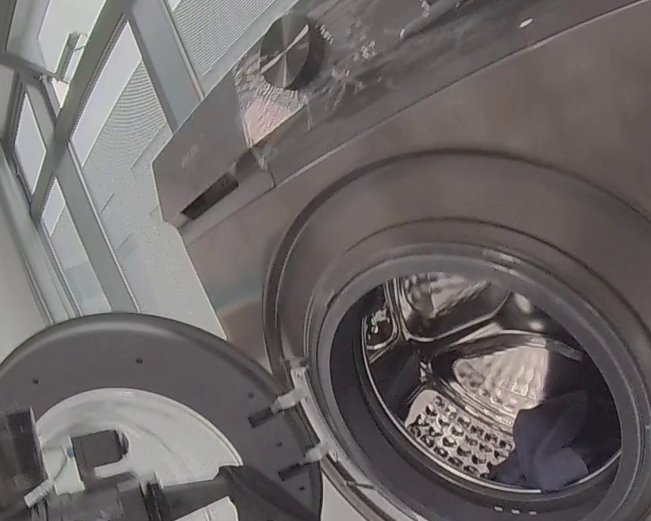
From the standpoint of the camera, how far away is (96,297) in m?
2.938

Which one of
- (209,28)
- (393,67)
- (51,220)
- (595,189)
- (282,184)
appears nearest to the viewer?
(595,189)

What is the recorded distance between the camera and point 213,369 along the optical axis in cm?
42.0

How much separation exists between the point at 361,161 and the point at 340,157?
19 mm

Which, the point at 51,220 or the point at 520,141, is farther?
the point at 51,220

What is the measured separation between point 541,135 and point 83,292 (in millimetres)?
3599

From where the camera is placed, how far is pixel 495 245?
0.266 meters

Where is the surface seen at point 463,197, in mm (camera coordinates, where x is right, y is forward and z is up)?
(92, 271, 44)

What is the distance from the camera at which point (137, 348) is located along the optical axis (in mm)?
408

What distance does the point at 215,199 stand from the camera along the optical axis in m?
0.435

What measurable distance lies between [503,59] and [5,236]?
4.242 m

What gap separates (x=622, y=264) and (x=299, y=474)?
388 millimetres

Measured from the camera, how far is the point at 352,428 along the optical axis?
432mm

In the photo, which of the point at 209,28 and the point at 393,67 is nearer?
the point at 393,67

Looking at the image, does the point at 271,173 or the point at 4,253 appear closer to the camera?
the point at 271,173

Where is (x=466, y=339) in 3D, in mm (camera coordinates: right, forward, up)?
(226, 630, -122)

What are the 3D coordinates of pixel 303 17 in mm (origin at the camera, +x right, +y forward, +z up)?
(-16, 282, 177)

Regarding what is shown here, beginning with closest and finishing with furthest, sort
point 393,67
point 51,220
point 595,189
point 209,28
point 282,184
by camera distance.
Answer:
point 595,189
point 393,67
point 282,184
point 209,28
point 51,220

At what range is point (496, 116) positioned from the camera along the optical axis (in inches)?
9.09

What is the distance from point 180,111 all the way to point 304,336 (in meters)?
1.393

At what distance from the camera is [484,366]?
2.054 ft

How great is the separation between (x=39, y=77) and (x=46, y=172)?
0.720 meters

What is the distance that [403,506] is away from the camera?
16.05 inches
